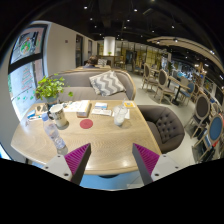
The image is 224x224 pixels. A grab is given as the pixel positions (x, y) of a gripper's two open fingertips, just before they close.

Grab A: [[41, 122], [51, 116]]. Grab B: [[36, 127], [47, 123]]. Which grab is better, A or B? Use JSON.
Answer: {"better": "A", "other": "slips"}

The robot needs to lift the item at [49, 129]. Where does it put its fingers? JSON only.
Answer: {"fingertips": [[42, 125], [51, 119]]}

